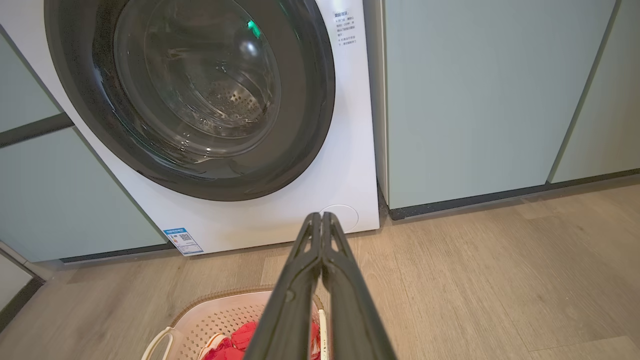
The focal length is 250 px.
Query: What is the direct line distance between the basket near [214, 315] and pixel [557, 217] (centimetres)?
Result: The distance is about 88.4 centimetres.
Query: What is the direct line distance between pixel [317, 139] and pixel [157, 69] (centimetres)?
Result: The distance is about 32.7 centimetres.
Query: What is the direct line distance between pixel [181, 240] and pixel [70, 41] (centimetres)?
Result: The distance is about 52.3 centimetres.
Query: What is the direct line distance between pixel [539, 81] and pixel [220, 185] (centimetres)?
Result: The distance is about 71.2 centimetres.
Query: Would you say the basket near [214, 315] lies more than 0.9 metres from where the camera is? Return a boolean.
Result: false
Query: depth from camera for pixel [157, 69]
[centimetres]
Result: Around 45.2 centimetres.
